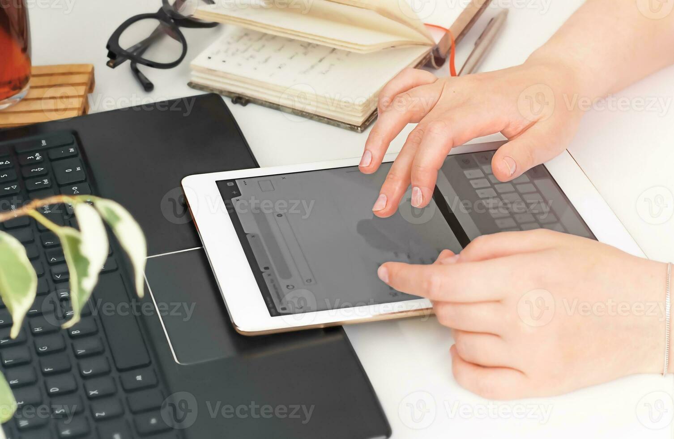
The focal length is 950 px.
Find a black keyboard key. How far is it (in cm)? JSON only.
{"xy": [121, 325], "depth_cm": 40.5}
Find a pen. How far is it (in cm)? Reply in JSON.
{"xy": [484, 43], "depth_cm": 57.8}
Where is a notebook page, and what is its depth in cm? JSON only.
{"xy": [303, 65], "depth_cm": 55.3}
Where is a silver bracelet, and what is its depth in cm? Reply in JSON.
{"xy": [667, 319], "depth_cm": 42.3}
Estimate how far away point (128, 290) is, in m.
0.419
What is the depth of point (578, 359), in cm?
40.5
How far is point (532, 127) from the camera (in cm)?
48.7
